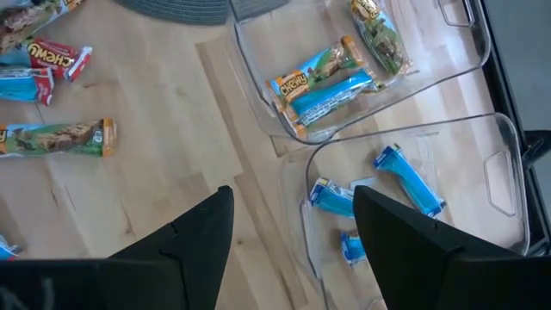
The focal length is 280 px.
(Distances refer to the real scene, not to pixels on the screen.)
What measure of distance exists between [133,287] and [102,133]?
28.3 centimetres

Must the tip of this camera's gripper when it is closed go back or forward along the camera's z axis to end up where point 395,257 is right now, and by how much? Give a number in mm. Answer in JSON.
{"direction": "back", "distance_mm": 31}

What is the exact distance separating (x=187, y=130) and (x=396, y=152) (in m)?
0.252

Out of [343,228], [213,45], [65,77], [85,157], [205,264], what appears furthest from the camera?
[343,228]

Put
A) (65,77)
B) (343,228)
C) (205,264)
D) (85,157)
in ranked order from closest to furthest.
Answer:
(205,264) < (65,77) < (85,157) < (343,228)

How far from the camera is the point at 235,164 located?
0.327 m

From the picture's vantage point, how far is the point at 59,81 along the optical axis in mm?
279

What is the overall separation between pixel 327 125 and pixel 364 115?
0.057m

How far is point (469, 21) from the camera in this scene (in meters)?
0.427

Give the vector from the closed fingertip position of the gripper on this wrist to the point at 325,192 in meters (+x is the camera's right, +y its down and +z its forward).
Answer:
(0.048, 0.026, 0.225)

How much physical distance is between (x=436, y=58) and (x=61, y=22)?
47.1 cm

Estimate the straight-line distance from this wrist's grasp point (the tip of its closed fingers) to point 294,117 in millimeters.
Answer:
231

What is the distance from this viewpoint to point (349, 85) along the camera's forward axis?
1.108 feet

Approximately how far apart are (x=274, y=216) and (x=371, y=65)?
230mm

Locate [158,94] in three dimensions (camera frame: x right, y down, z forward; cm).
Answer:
(-12.7, -6.6, 30.6)

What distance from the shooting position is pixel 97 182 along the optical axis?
0.287 m

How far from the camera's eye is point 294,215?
34.6cm

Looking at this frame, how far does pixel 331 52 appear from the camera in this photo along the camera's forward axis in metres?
0.336

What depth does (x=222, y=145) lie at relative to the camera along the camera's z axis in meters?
0.324

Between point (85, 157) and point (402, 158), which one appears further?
point (402, 158)

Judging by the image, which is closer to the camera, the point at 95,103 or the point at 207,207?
the point at 207,207

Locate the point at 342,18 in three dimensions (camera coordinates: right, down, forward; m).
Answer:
(0.088, -0.180, 0.368)

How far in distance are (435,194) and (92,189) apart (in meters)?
0.416

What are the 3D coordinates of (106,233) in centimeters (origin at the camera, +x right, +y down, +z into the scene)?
(-17.4, 8.1, 28.8)

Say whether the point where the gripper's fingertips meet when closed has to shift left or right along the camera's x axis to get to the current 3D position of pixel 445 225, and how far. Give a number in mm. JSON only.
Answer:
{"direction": "right", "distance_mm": 33}

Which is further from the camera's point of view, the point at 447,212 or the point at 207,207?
the point at 447,212

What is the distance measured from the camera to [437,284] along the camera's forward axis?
6.2 cm
